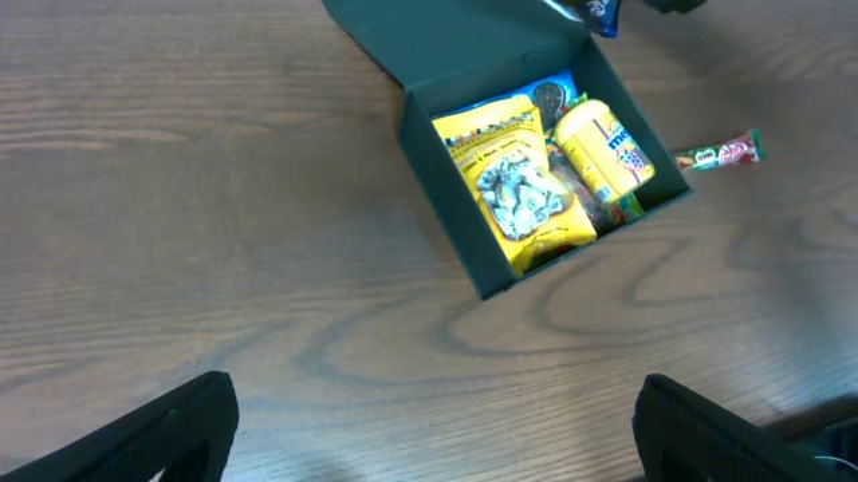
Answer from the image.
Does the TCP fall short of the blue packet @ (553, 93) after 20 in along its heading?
Nope.
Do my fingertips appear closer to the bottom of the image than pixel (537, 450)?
Nope.
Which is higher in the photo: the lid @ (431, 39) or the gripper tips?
In the photo, the lid @ (431, 39) appears higher than the gripper tips.
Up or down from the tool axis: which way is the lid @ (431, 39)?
You'd move up.
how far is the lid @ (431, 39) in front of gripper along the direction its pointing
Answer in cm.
Something like 44.5 cm.
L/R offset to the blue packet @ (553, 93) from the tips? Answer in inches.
Estimate: 4.8 in to the right.
